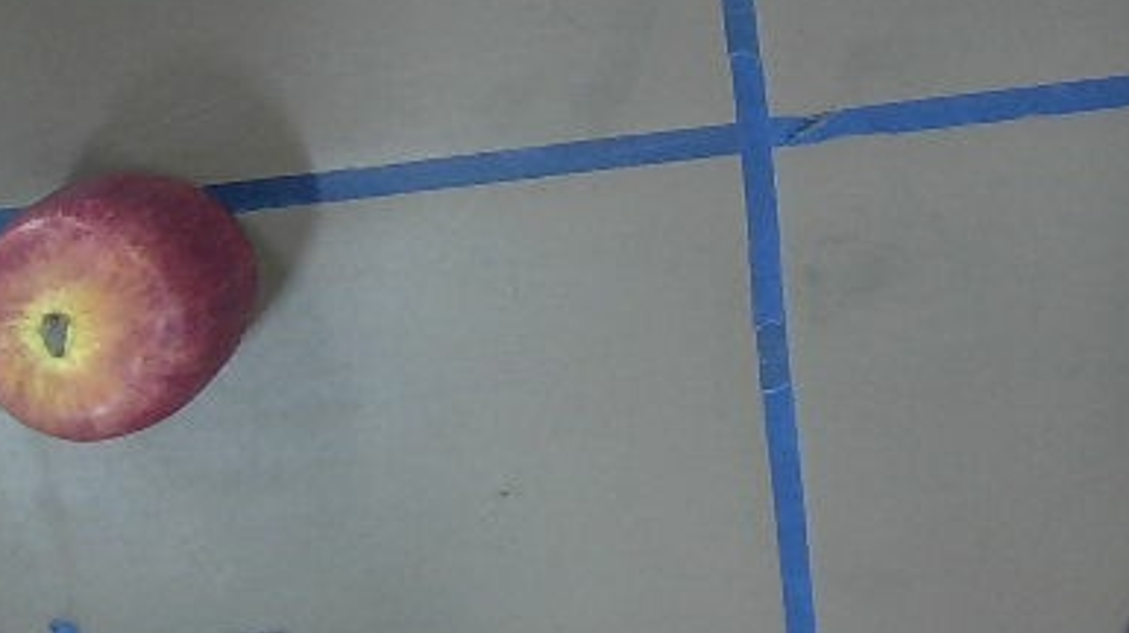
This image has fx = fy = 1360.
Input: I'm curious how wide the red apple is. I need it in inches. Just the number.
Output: 3.2
